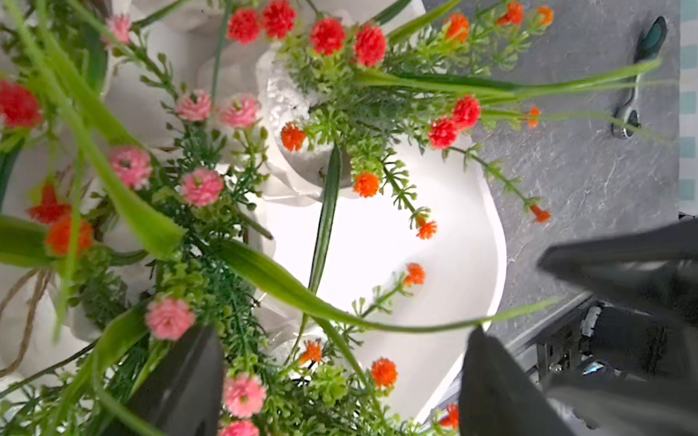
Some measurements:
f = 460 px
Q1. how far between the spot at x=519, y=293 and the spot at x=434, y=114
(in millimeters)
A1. 341 mm

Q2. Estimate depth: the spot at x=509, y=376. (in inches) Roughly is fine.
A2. 3 in

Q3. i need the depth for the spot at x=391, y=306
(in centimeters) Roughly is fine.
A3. 35 cm

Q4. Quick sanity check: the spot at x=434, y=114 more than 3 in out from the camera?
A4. yes

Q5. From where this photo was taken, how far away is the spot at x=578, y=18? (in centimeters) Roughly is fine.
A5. 54 cm

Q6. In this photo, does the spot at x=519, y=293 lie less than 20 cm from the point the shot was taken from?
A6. no

